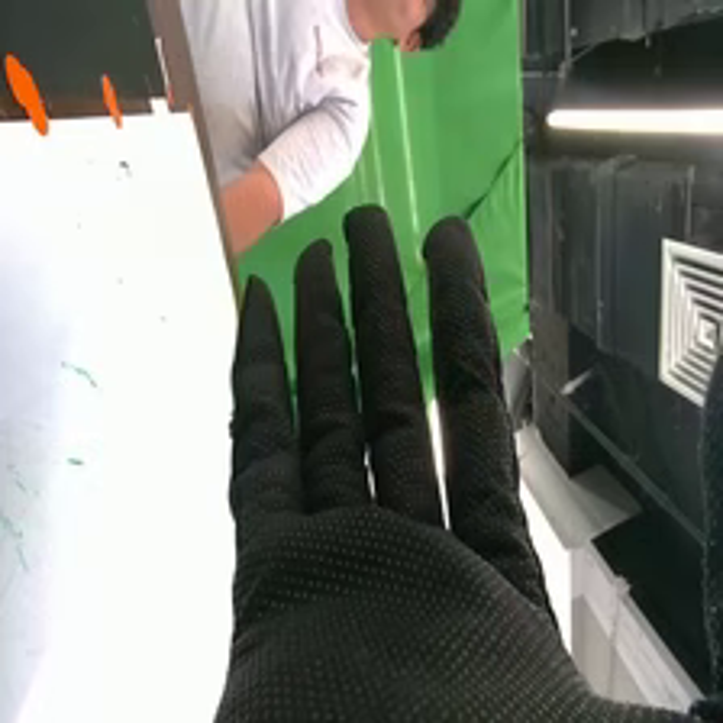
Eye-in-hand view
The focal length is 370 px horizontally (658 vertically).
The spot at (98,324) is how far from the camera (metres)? ~0.196 metres
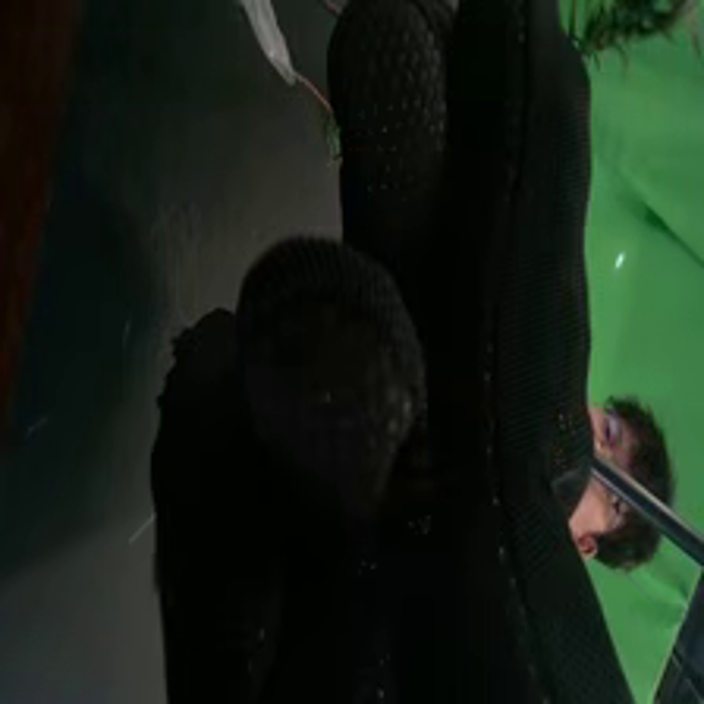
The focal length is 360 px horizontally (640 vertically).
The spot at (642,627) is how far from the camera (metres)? ~0.971 metres
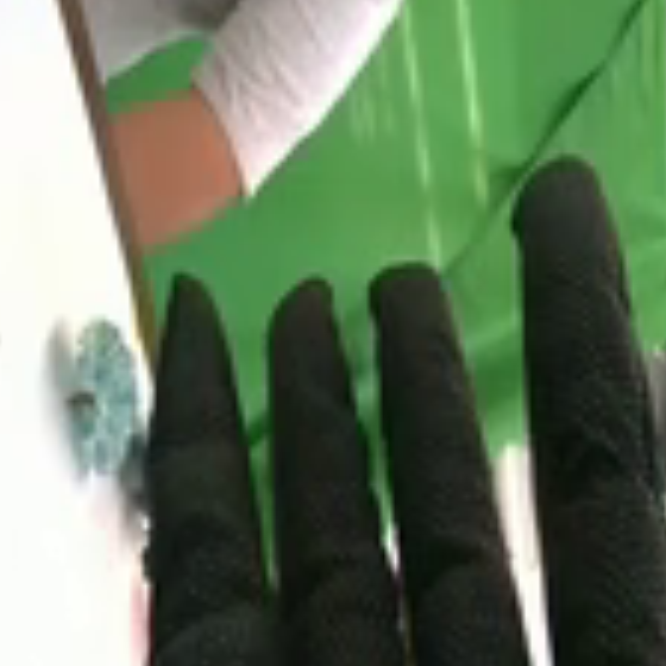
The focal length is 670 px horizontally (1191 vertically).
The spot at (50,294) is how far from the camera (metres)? ~0.343 metres
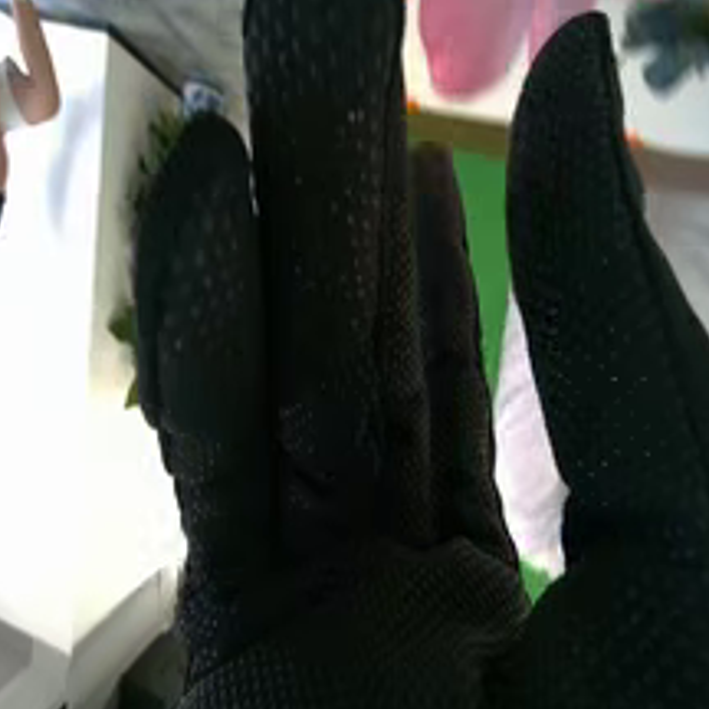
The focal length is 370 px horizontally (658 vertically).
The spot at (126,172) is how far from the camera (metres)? ~2.322 metres
